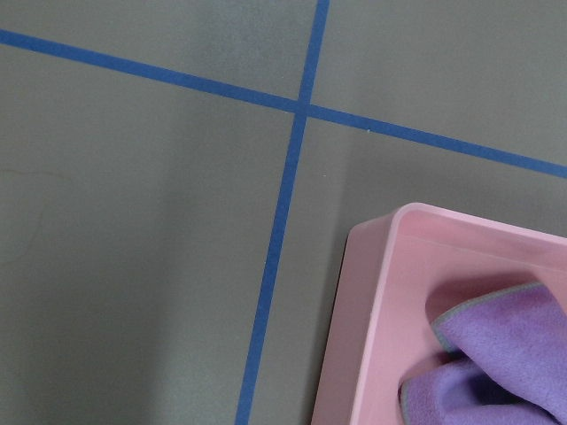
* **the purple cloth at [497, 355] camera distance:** 0.287 metres.
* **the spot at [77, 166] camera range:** 0.296 metres.
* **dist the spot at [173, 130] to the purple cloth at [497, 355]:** 0.284 metres.
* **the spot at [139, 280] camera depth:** 0.300 metres.
